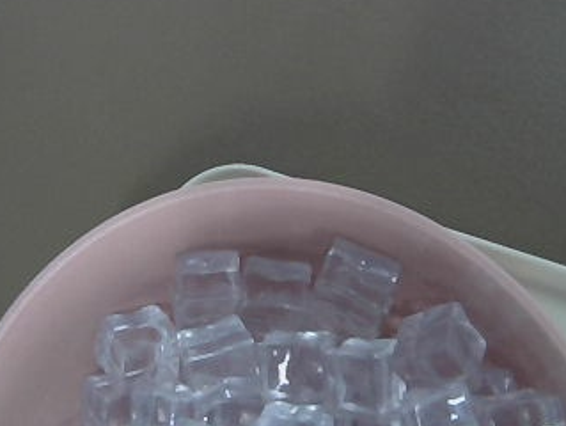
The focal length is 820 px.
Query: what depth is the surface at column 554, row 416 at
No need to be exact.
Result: About 0.24 m.
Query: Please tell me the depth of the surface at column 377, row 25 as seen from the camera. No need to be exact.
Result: About 0.35 m.
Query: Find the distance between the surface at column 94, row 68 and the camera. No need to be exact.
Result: About 0.38 m.
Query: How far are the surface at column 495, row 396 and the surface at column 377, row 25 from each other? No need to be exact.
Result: About 0.17 m.
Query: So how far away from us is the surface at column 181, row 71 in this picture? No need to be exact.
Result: About 0.37 m.
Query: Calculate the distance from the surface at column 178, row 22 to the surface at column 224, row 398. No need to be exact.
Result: About 0.18 m.
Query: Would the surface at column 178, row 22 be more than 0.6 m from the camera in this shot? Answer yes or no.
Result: No.
